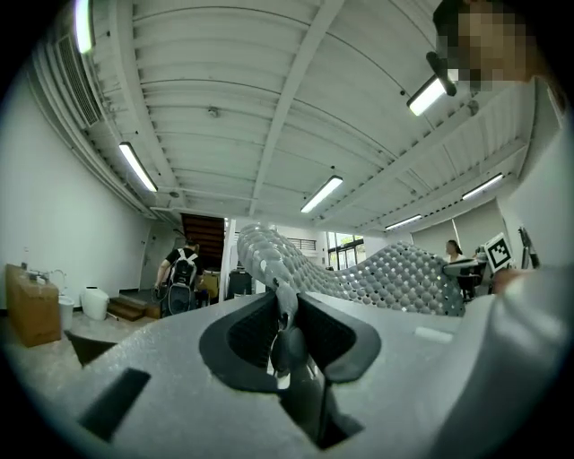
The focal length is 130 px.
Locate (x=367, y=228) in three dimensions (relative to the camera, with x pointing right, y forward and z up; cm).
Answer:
(274.8, 423.4, -5.3)

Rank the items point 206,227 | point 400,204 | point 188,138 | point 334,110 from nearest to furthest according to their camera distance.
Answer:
1. point 334,110
2. point 188,138
3. point 400,204
4. point 206,227

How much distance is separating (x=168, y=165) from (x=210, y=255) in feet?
10.380

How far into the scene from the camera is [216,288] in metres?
2.705

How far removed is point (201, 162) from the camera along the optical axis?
1881 millimetres

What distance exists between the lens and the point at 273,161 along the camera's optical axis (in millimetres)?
1955

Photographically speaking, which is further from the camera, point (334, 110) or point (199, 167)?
point (199, 167)

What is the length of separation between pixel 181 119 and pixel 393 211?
4977 mm

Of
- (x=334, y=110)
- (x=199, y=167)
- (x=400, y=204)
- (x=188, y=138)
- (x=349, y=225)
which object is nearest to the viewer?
(x=334, y=110)

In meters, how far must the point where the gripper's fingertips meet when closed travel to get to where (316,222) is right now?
3.952

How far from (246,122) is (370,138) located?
62.82 inches

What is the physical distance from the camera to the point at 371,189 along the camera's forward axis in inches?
86.90

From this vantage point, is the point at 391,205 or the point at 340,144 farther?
the point at 391,205

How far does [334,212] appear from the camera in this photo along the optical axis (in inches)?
123.80

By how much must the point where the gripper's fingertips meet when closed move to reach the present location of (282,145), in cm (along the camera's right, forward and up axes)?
(-6.0, 155.9, 114.9)

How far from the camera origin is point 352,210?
3.404 metres

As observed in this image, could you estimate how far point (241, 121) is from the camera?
131.7cm

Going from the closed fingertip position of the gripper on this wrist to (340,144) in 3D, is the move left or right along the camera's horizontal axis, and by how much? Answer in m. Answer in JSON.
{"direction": "right", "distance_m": 0.718}

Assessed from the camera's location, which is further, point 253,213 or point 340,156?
point 253,213

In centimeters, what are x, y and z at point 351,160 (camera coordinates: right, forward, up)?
(98.5, 184.1, 102.3)

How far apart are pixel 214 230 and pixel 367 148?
4.154 m

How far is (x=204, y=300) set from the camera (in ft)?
7.834

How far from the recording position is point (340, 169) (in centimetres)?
205.8

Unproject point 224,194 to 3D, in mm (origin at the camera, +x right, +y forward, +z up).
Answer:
(-1244, 2538, 635)

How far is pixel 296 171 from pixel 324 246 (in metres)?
5.397

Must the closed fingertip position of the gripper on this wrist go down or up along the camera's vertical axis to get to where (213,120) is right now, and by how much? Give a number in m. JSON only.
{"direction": "up", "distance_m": 1.324}

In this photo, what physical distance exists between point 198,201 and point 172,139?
71.63 inches
